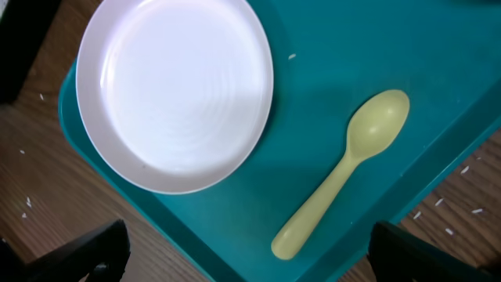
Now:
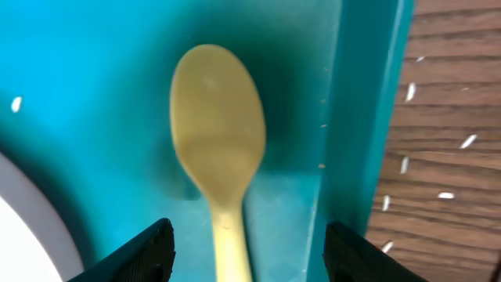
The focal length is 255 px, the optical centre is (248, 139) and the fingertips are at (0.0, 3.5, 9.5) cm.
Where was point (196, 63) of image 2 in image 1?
[391, 97]
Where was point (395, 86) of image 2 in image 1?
[460, 162]
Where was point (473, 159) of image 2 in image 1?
[473, 222]
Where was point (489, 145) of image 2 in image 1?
[486, 220]
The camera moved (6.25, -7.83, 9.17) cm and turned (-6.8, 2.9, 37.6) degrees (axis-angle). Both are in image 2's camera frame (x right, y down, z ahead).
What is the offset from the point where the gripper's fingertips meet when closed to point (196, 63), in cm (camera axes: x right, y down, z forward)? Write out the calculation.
In image 1: (391, 97)
Lens distortion: small
Corrected for the turn = (391, 97) rotated by (6.8, -2.9, -37.6) degrees = (316, -9)
Disparity in x = 316 - 196 = 120 px
Pixels from centre = 316 - 248 = 68 px
Depth = (focal length * move right - pixels from centre * move ahead) / disparity = (255 * 6.25 - 68 * 9.17) / 120 = (1593.75 - 623.56) / 120 = 970.19 / 120 = 8.1 cm
Right of the camera = (x - centre x) * depth / focal length = (196 - 248) * 8.1 / 255 = -1.7 cm
Down from the camera = (y - centre y) * depth / focal length = (63 - 139) * 8.1 / 255 = -2.4 cm
From the fingertips = (right, down, depth) - fingertips = (-1.7, -2.4, 8.1) - (0.0, 3.5, 9.5) = (-1.7, -5.9, -1.4) cm
Between the fingers? no
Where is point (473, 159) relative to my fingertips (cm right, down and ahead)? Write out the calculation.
In image 1: (473, 222)
Lens distortion: small
Corrected for the turn = (473, 222) rotated by (6.8, -2.9, -37.6) degrees = (447, 47)
Disparity in y = 47 - 159 = -112 px
Pixels from centre = 47 - 139 = -92 px
Depth = (focal length * move down - pixels from centre * move ahead) / disparity = (255 * (-7.83) - (-92) * 9.17) / (-112) = (-1996.65 - (-843.64)) / (-112) = -1153.01 / (-112) = 10.3 cm
Right of the camera = (x - centre x) * depth / focal length = (473 - 248) * 10.3 / 255 = 9.1 cm
Down from the camera = (y - centre y) * depth / focal length = (159 - 139) * 10.3 / 255 = 0.8 cm
From the fingertips = (right, down, depth) - fingertips = (9.1, 0.8, 10.3) - (0.0, 3.5, 9.5) = (9.1, -2.7, 0.8) cm
Between the fingers? no
